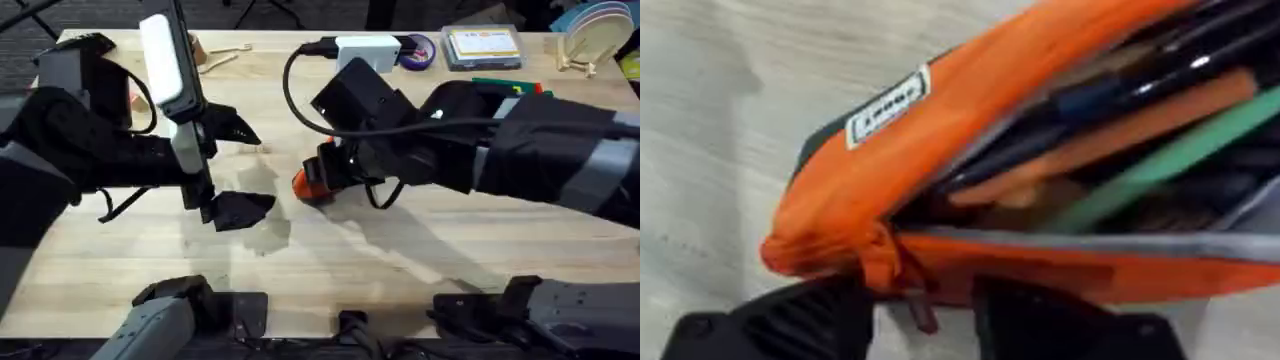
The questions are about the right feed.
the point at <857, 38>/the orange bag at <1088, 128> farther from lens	The point at <857, 38>
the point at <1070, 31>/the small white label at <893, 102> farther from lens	The small white label at <893, 102>
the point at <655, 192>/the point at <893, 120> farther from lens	The point at <655, 192>
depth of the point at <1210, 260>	21.0 centimetres
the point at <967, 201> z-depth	22.3 centimetres
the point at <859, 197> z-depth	19.9 centimetres
